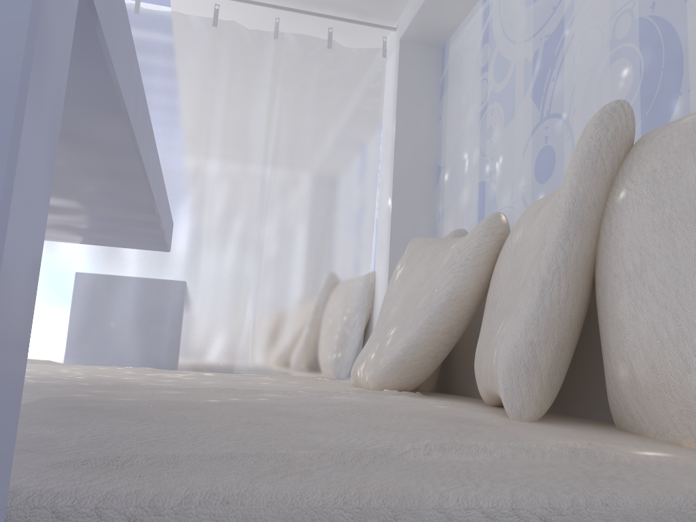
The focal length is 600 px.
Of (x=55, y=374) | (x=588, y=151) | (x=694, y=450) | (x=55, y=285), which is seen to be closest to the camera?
(x=694, y=450)

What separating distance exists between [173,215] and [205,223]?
129 mm

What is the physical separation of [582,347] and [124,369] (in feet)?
4.60

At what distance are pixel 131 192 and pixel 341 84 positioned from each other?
1.97m

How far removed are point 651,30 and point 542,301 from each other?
2.72 ft

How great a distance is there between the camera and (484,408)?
44.0 inches

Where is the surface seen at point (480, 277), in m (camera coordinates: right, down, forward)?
(0.31, 0.04, 1.40)

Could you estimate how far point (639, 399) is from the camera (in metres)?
0.79

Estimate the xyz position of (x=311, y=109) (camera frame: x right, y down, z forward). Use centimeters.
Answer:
(-16, -65, 259)

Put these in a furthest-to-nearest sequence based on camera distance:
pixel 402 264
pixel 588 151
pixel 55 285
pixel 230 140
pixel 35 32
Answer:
pixel 230 140
pixel 55 285
pixel 402 264
pixel 588 151
pixel 35 32

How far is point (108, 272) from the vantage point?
7.51 ft

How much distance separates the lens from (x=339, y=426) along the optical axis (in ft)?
2.24

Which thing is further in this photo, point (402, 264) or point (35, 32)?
point (402, 264)

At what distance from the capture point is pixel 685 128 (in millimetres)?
853

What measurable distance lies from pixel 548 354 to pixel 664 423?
191 millimetres

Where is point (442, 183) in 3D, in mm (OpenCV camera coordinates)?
(400, -328, 2540)

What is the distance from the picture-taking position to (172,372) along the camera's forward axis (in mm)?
1898

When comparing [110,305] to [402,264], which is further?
[110,305]

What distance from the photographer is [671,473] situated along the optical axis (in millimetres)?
515

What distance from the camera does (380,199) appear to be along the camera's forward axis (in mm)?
2714

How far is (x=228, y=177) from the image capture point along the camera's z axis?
2.46 metres

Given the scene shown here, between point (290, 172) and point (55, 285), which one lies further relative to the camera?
point (290, 172)

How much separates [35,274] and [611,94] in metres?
1.49
